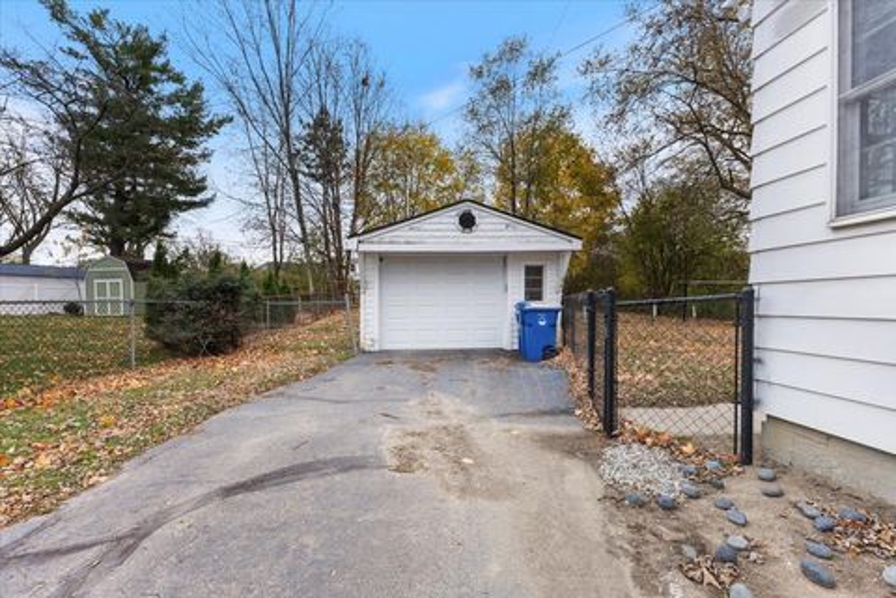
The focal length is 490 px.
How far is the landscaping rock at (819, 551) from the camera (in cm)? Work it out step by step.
Edge pixels: (805, 546), (833, 554)
Actual span ~ 13.0 cm
Span in the image = sqrt((833 - 805)**2 + (554 - 546)**2) = 29 px
Distance from the camera = focal length * actual span / span in the image = 490 * 13.0 / 29 = 219.7 cm
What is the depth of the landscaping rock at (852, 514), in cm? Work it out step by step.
Edge pixels: (837, 512), (867, 517)
Actual span ~ 15.7 cm
Span in the image = sqrt((867 - 837)**2 + (517 - 512)**2) = 30 px
Distance from the camera = focal length * actual span / span in the image = 490 * 15.7 / 30 = 256.4 cm
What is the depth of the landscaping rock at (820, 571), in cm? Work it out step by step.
Edge pixels: (799, 563), (836, 583)
Actual span ~ 17.3 cm
Span in the image = sqrt((836 - 799)**2 + (583 - 563)**2) = 42 px
Distance from the camera = focal length * actual span / span in the image = 490 * 17.3 / 42 = 201.8 cm
